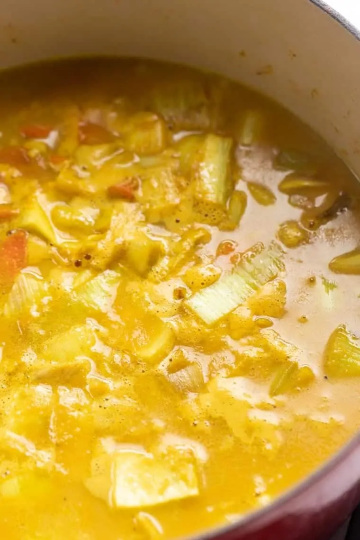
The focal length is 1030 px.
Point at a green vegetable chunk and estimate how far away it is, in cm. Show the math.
Location: (213, 170)
Endpoints: (209, 202), (217, 136)
Span in pixels = sqrt((217 - 209)^2 + (202 - 136)^2) = 66 px
Real span ≈ 2.5 cm
Distance = focal length * real span / span in pixels = 1030 * 2.5 / 66 = 39.0 cm
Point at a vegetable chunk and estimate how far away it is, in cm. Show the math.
Location: (142, 478)
Endpoints: (85, 481), (196, 475)
Span in pixels = sqrt((196 - 85)^2 + (481 - 475)^2) = 111 px
Real span ≈ 3.6 cm
Distance = focal length * real span / span in pixels = 1030 * 3.6 / 111 = 33.4 cm
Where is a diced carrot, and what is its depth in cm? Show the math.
Location: (94, 134)
Endpoints: (78, 130), (113, 138)
Span in pixels = sqrt((113 - 78)^2 + (138 - 130)^2) = 36 px
Real span ≈ 1.4 cm
Distance = focal length * real span / span in pixels = 1030 * 1.4 / 36 = 40.1 cm
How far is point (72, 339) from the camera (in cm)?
36.1
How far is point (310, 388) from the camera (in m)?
0.352
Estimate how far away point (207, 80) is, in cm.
42.4
